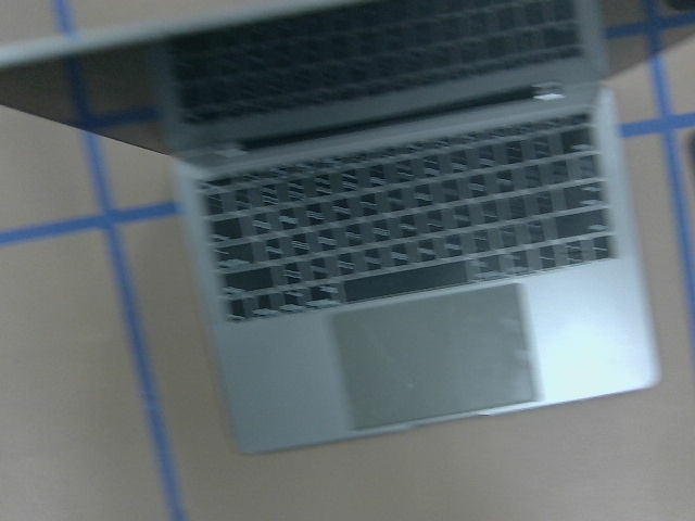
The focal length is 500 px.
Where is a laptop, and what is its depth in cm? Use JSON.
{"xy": [402, 174], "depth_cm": 35.5}
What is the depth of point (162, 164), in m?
0.361
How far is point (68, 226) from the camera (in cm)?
36.4
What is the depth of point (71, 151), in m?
0.362
